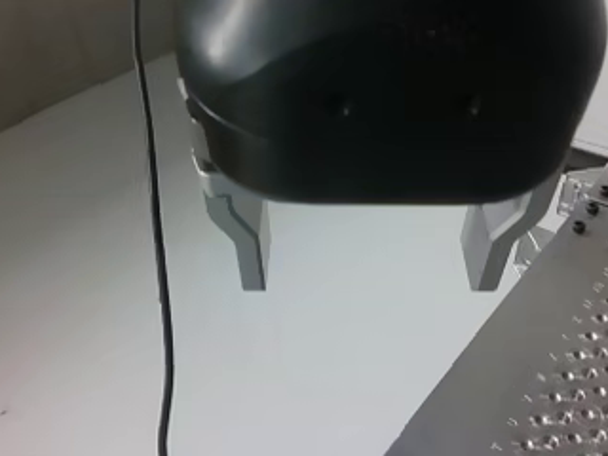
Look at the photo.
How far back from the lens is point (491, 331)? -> It's roughly 0.39 meters from the lens.
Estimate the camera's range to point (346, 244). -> Point (346, 244) sits about 1.36 meters away.
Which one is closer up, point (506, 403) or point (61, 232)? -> That would be point (506, 403).
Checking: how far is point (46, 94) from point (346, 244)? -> It's about 1.17 meters.
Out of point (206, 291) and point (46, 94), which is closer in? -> Point (206, 291) sits closer.
